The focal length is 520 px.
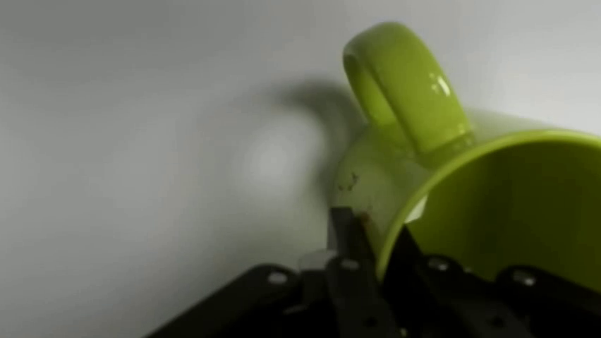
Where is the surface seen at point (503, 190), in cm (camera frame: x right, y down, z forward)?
(8.3, 0.9, 21.7)

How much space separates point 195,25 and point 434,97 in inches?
4.14

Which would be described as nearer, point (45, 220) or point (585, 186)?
point (585, 186)

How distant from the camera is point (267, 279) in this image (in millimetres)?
118

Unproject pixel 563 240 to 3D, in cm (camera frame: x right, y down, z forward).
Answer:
(9.5, 2.6, 19.2)

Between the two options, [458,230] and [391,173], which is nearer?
[391,173]

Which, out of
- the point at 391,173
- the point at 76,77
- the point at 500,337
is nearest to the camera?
the point at 500,337

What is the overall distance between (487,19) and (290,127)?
91 millimetres

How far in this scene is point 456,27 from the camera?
0.216 metres

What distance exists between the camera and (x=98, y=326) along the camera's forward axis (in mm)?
234

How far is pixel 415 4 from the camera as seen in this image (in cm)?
21.2

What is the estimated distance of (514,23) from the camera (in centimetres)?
21.8

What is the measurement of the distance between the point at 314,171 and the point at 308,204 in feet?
0.052

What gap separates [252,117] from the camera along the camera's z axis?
216 millimetres

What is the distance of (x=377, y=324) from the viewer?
9.7cm

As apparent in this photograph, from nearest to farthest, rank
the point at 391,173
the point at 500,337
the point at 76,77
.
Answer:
the point at 500,337, the point at 391,173, the point at 76,77

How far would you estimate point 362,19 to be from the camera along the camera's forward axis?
0.693 ft

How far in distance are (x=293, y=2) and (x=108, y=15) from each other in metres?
0.073

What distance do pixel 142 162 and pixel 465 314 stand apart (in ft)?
0.509

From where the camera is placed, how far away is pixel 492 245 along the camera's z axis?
222 mm

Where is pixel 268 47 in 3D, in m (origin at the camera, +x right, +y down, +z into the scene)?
(-0.013, -0.049, 0.210)

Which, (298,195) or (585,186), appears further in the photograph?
(298,195)

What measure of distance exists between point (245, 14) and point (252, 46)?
13mm
